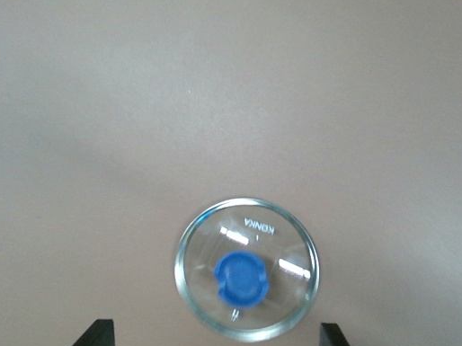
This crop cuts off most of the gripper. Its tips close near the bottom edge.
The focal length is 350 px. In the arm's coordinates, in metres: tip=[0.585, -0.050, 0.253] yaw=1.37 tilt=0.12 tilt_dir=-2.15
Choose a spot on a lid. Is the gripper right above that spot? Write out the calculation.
Lid: pixel (247, 264)
Going straight down, the gripper lands at: (252, 260)
Error right in the image ≈ -0.005 m
Error up in the image ≈ -0.004 m
Image right, in the arm's axes = (cos(yaw), sin(yaw)) = (cos(1.37), sin(1.37)) = (0.199, 0.980)
Image up, in the arm's axes = (-sin(yaw), cos(yaw)) = (-0.980, 0.199)
Move = error right × image right + error up × image up = -0.005 × (0.199, 0.980) + (-0.004) × (-0.980, 0.199) = (0.003, -0.006) m
New position = tip + move = (0.585, -0.050) + (0.003, -0.006) = (0.588, -0.056) m
Length of the move = √(0.003² + (-0.006)²) = 0.007 m
Lined up (within 0.02 m)? 0.007 < 0.02, so yes
